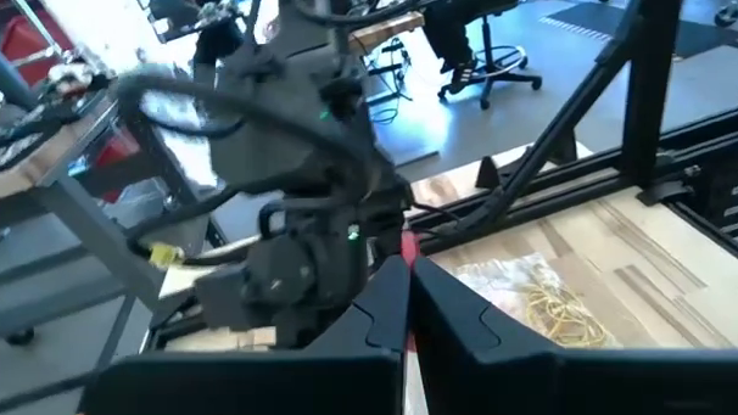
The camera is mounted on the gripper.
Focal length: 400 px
[request] Check whether the distance from the camera to point <297, 194> is below 10 cm.
[reply] No.
[request] what depth is point <49, 239> at
[reply] 276.9 cm.
[request] Check whether the distance from the camera to point <123, 3> exceeds 100 cm.
[reply] Yes.
[request] Depth to point <419, 119>, please.
[reply] 268.3 cm.
[request] Can you estimate how far point <459, 259> is from point <419, 119>?
[reply] 225.1 cm.
[request] Which one is more in the foreground, point <459, 259> or point <536, 324>?
[reply] Point <536, 324>.
[request] Distance from camera to point <102, 222>: does it exceed 200 cm?
[reply] No.
[request] what's the real distance point <297, 194> to point <536, 324>
[reply] 32.9 cm.
